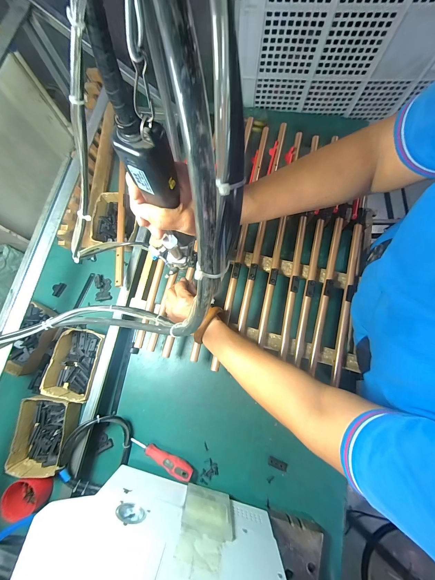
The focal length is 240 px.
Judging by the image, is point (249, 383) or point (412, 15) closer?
point (249, 383)

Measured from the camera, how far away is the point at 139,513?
375 mm

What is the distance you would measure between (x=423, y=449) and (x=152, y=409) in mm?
470

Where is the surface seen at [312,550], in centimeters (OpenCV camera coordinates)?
(17.4, 47.9, 44.1)

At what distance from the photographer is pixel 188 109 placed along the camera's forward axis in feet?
0.297

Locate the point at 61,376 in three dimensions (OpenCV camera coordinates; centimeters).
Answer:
(-34.6, 19.2, 53.3)

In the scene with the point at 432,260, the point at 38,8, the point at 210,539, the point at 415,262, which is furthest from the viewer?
the point at 38,8

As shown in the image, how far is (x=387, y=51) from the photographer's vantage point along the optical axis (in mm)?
625

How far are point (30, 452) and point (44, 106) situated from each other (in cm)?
90.3

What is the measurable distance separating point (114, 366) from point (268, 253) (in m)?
0.439

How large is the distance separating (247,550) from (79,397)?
0.387 metres

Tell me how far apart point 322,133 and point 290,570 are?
3.239 ft

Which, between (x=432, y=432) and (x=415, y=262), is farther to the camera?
(x=415, y=262)

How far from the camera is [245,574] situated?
31.8cm

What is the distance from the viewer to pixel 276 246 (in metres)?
0.521

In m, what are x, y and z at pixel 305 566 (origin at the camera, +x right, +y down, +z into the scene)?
(0.160, 0.503, 0.436)

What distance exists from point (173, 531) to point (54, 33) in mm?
985

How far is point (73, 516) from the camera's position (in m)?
0.338

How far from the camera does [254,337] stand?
500mm

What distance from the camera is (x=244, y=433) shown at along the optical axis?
50.9 centimetres

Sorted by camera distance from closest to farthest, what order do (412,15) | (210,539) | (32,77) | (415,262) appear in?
(415,262) < (210,539) < (412,15) < (32,77)

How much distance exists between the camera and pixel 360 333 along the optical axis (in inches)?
16.07

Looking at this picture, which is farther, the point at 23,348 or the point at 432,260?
the point at 23,348
